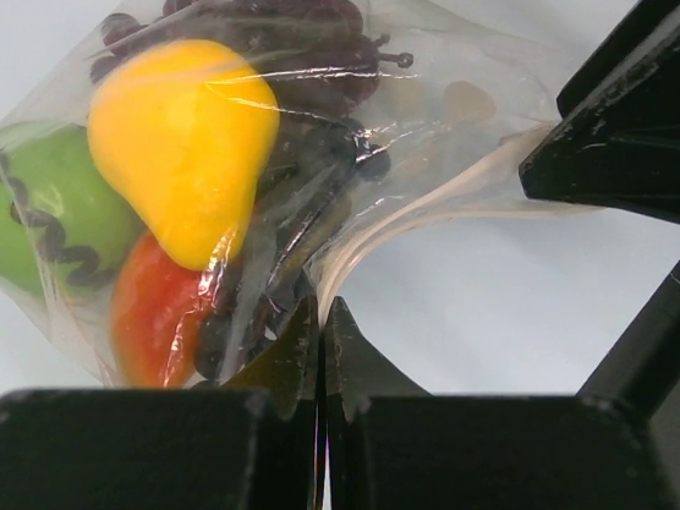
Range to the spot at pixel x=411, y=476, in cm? 3.0 cm
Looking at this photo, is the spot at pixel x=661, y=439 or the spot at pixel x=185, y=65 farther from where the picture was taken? the spot at pixel x=661, y=439
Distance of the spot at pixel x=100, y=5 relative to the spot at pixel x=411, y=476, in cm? 33.6 cm
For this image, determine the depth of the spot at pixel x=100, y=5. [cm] 28.1 cm
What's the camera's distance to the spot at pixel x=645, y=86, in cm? 11.1 cm
